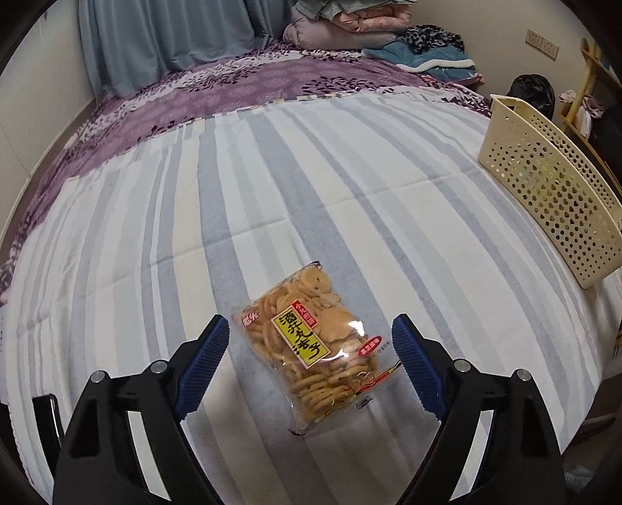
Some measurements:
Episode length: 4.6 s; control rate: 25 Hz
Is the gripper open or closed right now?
The gripper is open, with a wide gap between its fingers.

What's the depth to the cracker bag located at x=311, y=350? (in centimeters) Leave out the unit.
11.7

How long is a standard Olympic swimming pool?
A standard Olympic swimming pool is 50 metres long.

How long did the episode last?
The episode lasted 4.6 s.

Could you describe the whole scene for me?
A gripper with two black fingers and blue pads reaches over a bed covered with a pale striped sheet, where a clear packet of round, golden snacks is lying. Behind it are a purple patterned cover, a pile of folded fabrics and a blue-grey curtain. A cream plastic basket with holes sits at the right.

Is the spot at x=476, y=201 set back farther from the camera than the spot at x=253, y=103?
Nope

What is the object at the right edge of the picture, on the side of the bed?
A cream plastic basket with holes

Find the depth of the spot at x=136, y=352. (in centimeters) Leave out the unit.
14.8

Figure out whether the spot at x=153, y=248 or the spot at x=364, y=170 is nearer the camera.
spot at x=153, y=248

